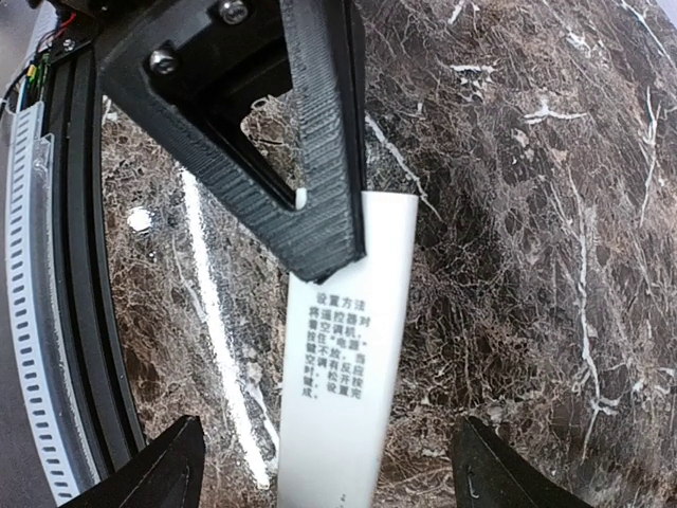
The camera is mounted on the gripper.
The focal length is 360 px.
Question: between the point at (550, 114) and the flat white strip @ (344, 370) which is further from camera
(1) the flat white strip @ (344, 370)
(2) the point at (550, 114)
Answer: 2

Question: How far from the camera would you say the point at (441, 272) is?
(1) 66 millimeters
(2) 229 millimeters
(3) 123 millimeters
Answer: 2

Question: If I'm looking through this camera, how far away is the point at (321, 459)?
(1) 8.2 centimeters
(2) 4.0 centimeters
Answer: 1

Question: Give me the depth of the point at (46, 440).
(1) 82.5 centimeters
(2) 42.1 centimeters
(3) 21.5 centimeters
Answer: 3

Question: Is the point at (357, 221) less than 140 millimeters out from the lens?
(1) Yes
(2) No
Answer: 1

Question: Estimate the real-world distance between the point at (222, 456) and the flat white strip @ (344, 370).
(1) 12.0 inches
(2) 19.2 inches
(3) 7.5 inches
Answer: 3

